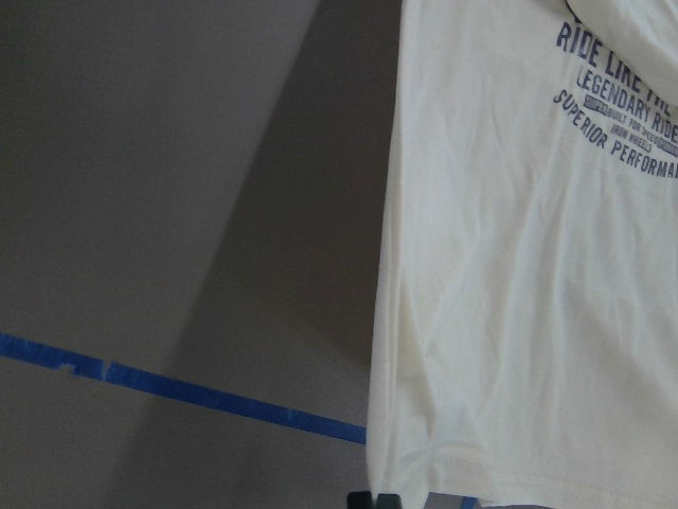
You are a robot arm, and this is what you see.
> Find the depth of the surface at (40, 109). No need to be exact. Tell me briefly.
The camera is 22 cm from the surface at (40, 109).
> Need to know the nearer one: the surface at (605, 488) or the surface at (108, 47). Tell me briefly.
Pretty sure it's the surface at (108, 47).
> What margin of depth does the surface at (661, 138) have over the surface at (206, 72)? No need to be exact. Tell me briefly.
The gap is 10 cm.
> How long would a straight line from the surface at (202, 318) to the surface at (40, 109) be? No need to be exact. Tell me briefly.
Estimated: 12 cm.
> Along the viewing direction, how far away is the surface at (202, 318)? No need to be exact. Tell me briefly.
Depth: 25 cm.
